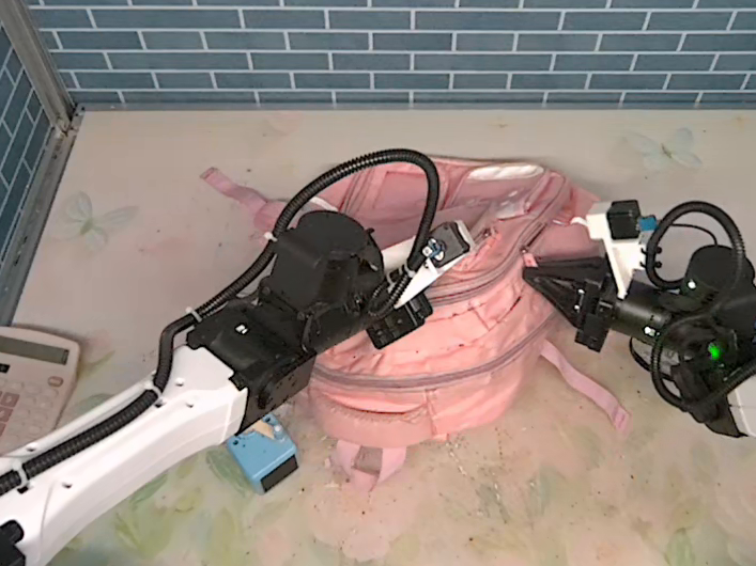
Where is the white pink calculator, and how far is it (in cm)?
(17, 386), 91.8 cm
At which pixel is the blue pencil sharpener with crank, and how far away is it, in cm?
(266, 453), 82.6 cm
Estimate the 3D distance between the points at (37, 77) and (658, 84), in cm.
96.4
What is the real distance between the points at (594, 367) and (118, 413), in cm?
60.5
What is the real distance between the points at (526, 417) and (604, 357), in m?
0.13
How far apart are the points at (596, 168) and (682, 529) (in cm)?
49.1
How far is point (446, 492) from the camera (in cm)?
86.2
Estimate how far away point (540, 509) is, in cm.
85.0
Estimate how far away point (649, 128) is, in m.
1.23
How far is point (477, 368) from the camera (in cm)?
78.1
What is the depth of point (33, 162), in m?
1.20
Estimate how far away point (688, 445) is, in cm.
89.9
